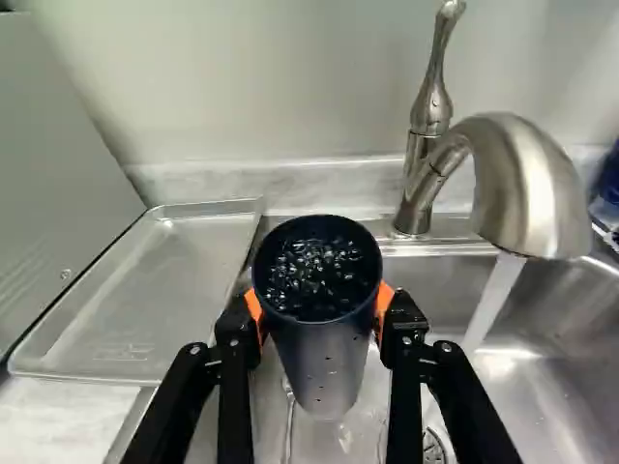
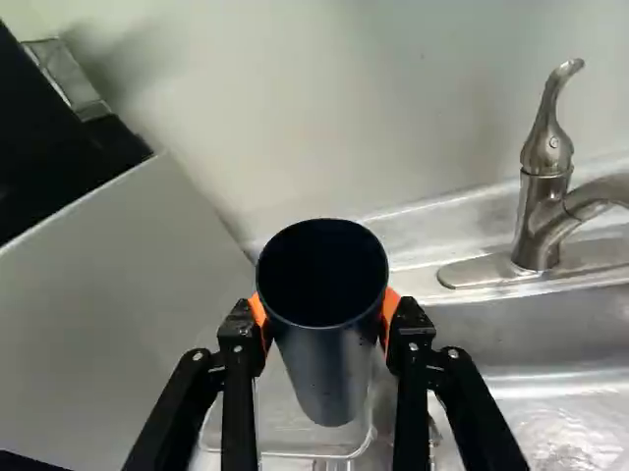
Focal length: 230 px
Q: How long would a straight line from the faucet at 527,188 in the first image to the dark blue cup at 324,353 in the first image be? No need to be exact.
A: 5 inches
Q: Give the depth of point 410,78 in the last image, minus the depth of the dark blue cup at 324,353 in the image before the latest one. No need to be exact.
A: 8 inches
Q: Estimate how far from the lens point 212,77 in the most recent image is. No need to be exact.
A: 14 inches
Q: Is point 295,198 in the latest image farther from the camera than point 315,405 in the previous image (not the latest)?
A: Yep
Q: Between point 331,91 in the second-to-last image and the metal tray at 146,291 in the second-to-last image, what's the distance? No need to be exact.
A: 16 inches
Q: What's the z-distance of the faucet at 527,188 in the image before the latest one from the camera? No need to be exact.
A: 4 inches
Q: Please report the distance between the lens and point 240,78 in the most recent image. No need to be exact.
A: 14 inches
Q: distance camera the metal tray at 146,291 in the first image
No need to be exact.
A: 13 inches
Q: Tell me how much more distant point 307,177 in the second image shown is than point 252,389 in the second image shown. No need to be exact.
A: 13 inches
